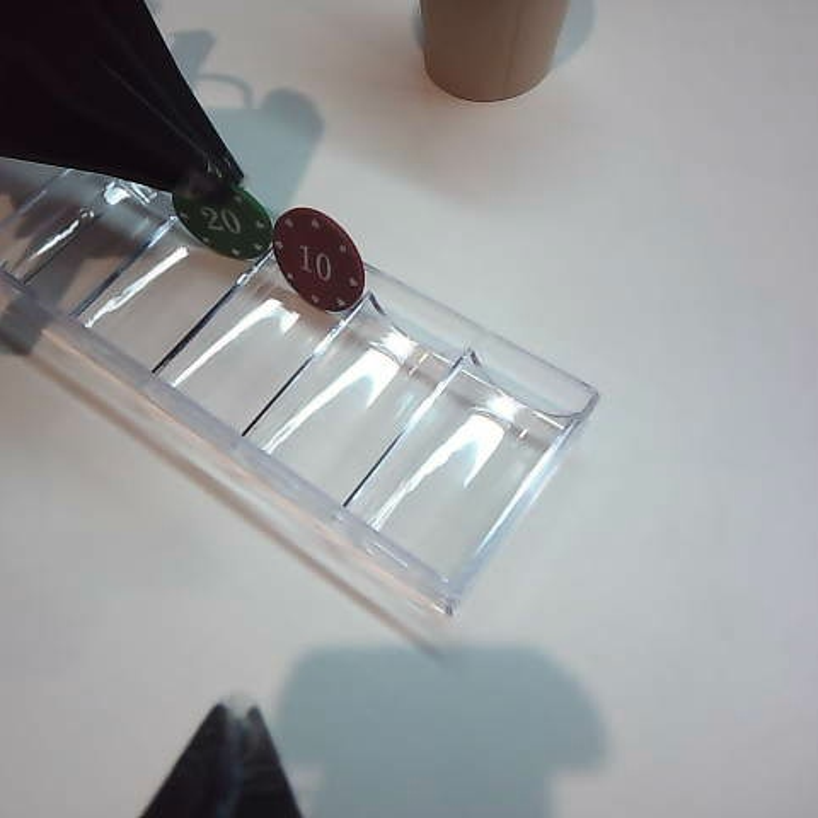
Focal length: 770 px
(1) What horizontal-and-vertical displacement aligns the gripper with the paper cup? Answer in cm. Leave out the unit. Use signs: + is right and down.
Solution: [7.2, -4.5]
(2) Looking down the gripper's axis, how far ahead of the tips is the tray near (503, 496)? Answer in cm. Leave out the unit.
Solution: 12.8
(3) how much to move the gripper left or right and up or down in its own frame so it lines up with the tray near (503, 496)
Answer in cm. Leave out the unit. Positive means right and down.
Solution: [6.6, 6.6]
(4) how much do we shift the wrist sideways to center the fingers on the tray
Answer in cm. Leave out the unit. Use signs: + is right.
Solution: 6.6
